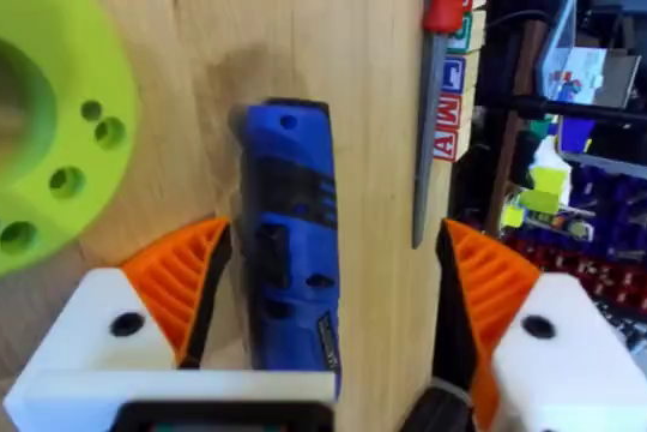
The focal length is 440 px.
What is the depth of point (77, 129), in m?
0.125
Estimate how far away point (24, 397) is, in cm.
11.5
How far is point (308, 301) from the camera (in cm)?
21.9
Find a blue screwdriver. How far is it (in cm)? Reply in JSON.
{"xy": [289, 241], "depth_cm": 20.7}
